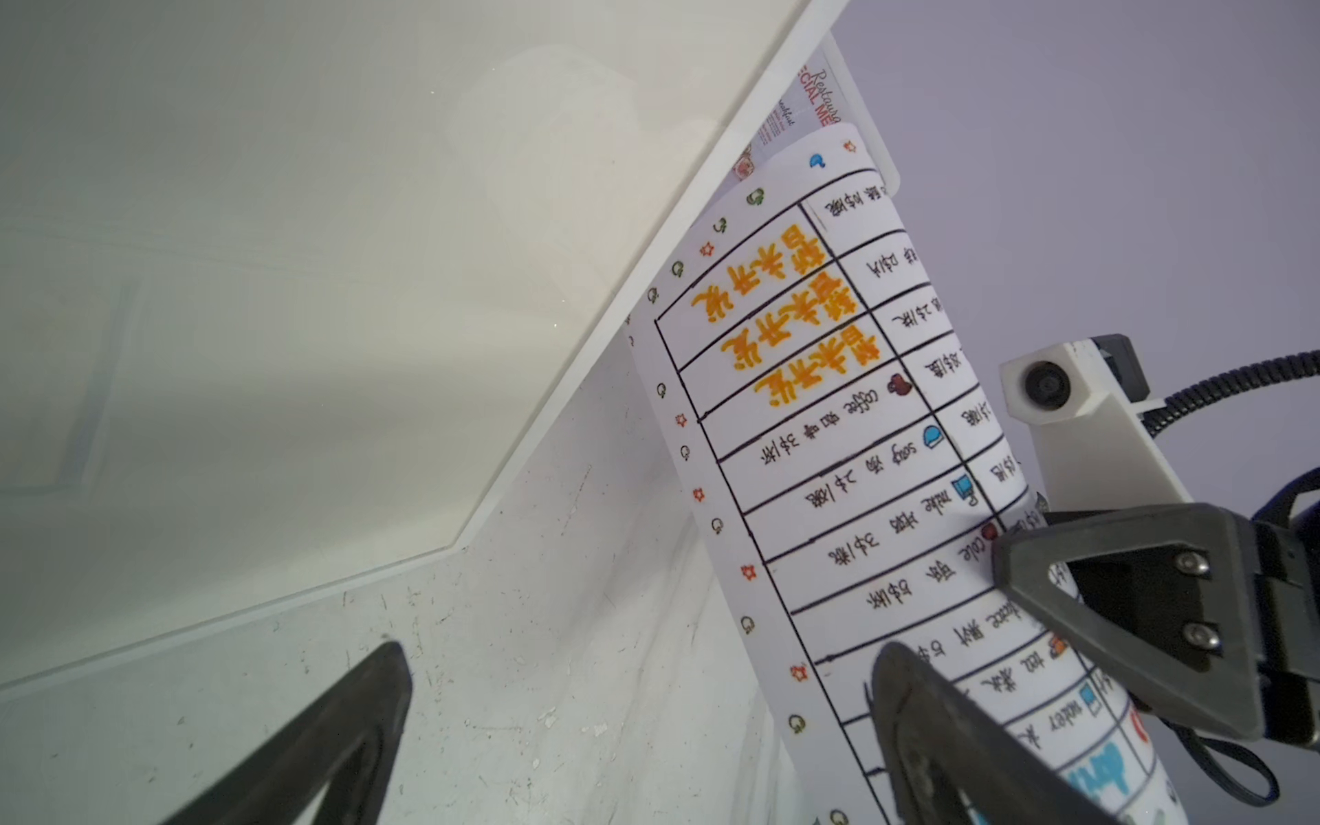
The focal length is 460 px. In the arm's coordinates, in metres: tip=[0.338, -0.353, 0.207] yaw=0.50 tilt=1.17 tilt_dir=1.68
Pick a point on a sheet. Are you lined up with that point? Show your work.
Sheet: at (821, 428)
Where the gripper would land, going straight down: (384, 690)
Offset right in the image ≈ 0.083 m
Offset up in the image ≈ 0.079 m
Image right, in the arm's axes = (cos(yaw), sin(yaw)) = (cos(0.50), sin(0.50)) = (0.878, 0.479)
Image up, in the arm's axes = (-sin(yaw), cos(yaw)) = (-0.479, 0.878)
Move = offset right × image right + offset up × image up = 0.083 × (0.878, 0.479) + 0.079 × (-0.479, 0.878) = (0.035, 0.109) m
Goal = tip + move = (0.338, -0.353) + (0.035, 0.109) = (0.373, -0.244) m
Length of the move = √(0.035² + 0.109²) = 0.114 m
Lined up (within 0.02 m)? 0.114 ≥ 0.02, so no
